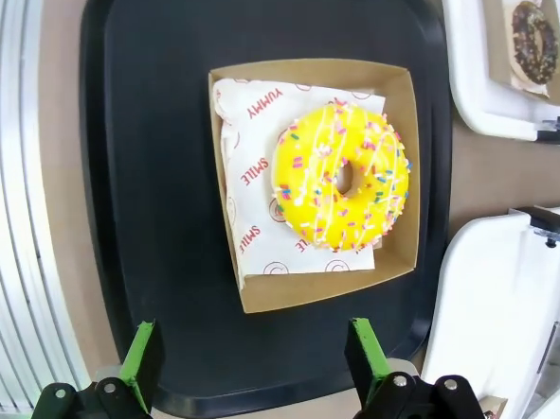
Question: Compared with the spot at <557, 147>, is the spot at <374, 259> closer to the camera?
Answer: Yes

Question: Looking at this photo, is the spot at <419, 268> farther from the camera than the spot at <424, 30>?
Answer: Yes

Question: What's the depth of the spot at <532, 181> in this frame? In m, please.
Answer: 0.320

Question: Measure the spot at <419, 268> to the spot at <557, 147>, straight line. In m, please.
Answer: 0.275

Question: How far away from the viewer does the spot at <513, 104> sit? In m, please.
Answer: 0.279

